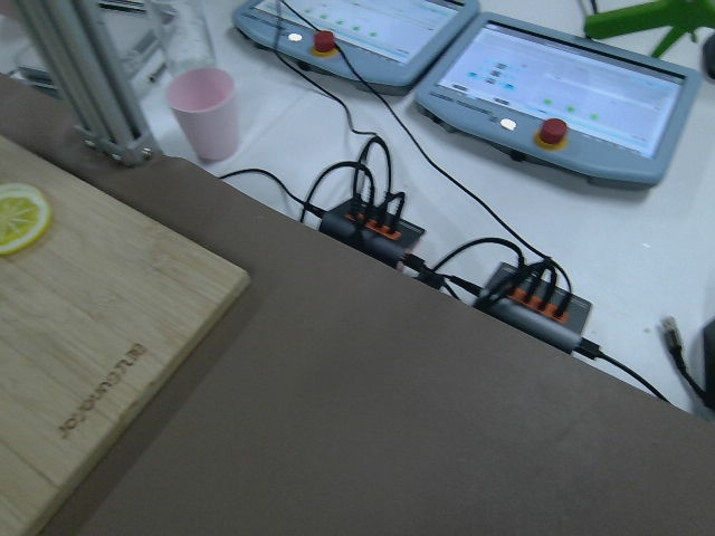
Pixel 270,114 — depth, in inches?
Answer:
Approximately 24.5 in
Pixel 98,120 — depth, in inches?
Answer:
Approximately 16.8 in
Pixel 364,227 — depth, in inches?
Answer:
Approximately 18.8 in
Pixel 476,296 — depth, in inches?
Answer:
Approximately 18.4 in
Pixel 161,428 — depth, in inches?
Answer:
Approximately 13.1 in
